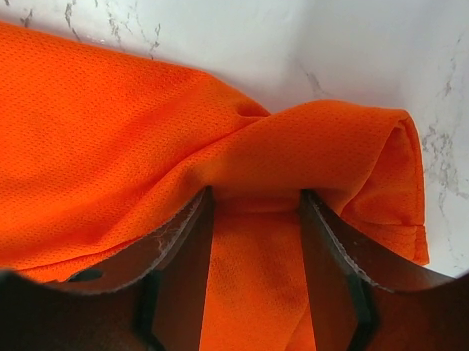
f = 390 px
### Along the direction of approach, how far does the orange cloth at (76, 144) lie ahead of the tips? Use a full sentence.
Along where the gripper points, the separation between its tips and the orange cloth at (76, 144) is 13 mm.

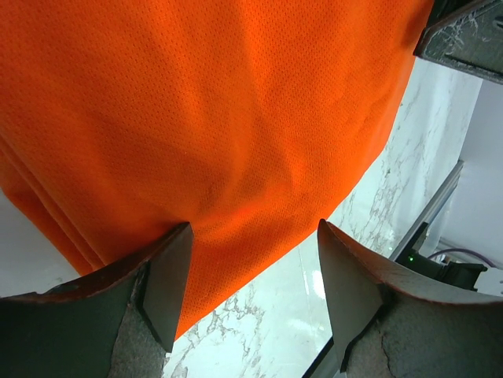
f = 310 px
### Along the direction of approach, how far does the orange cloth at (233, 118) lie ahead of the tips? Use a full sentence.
Along where the gripper points, the separation between its tips and the orange cloth at (233, 118) is 18 mm.

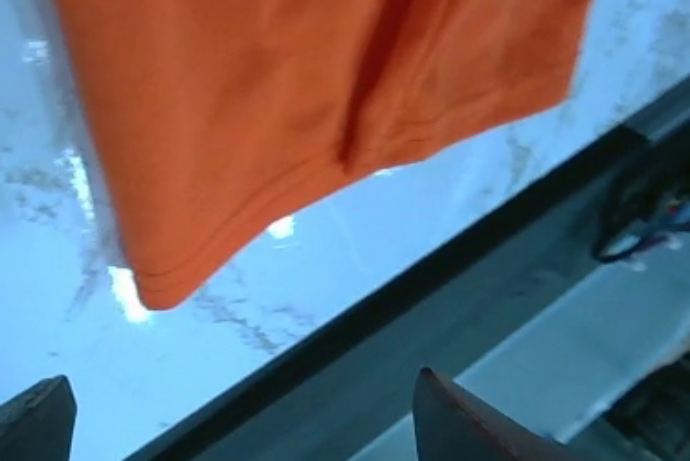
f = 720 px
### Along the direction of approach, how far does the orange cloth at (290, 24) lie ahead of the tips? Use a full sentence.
Along where the gripper points, the separation between its tips and the orange cloth at (290, 24) is 86 mm.

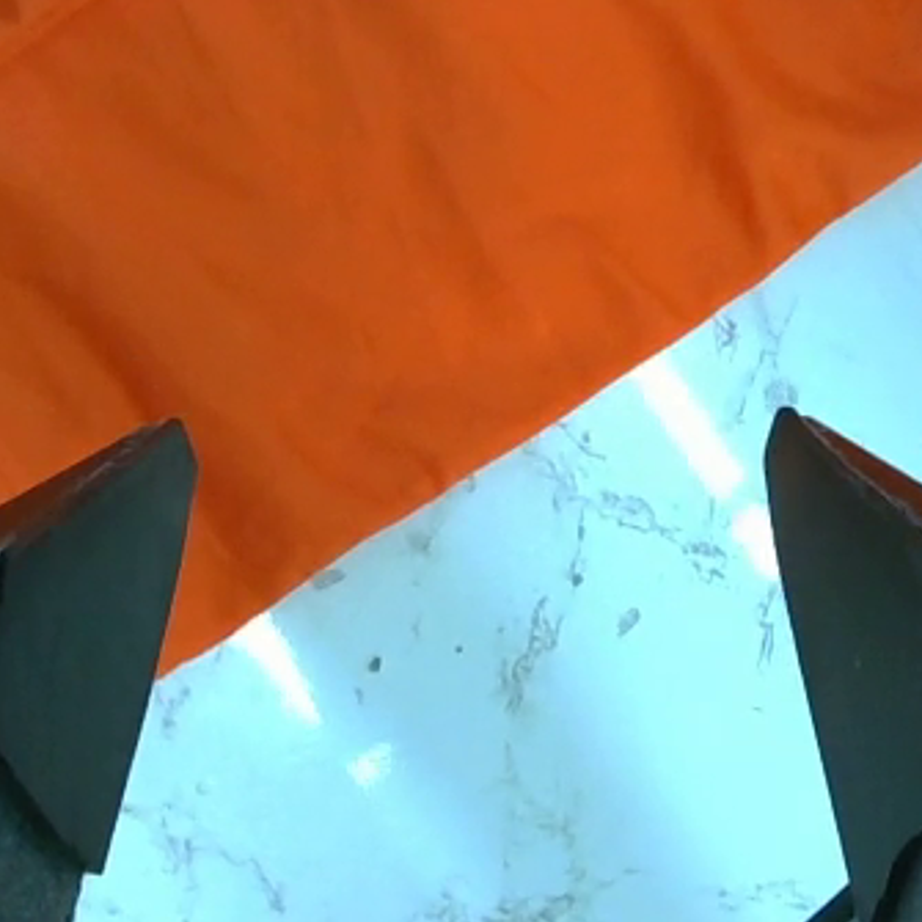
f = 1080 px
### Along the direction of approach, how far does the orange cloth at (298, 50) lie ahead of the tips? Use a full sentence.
Along where the gripper points, the separation between its tips and the orange cloth at (298, 50) is 187 mm.

